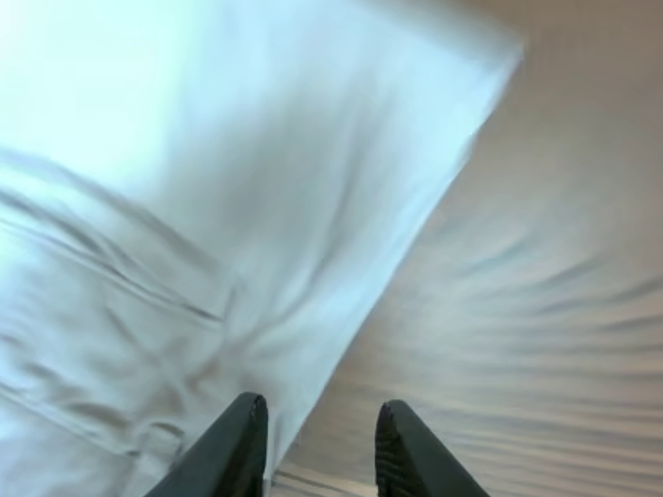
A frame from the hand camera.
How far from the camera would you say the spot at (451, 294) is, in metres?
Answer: 0.230 metres
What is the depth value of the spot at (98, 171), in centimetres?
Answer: 19.2 centimetres
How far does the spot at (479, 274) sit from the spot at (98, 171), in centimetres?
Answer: 16.8 centimetres
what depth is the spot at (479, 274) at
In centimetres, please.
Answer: 23.1 centimetres
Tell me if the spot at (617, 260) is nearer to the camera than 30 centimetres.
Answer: yes
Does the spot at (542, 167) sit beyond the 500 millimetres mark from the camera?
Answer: no
